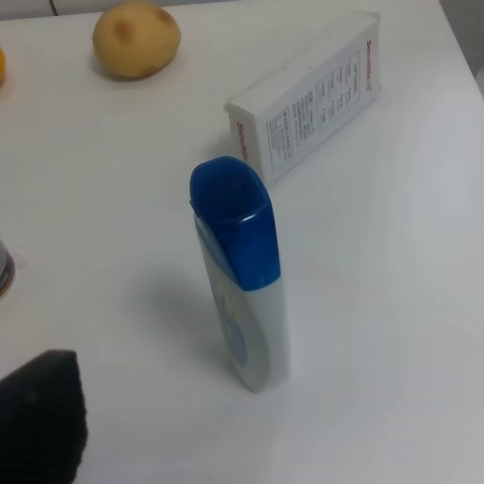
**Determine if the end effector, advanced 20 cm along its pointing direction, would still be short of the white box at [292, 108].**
Yes

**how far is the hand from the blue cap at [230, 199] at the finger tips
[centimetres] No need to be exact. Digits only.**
17

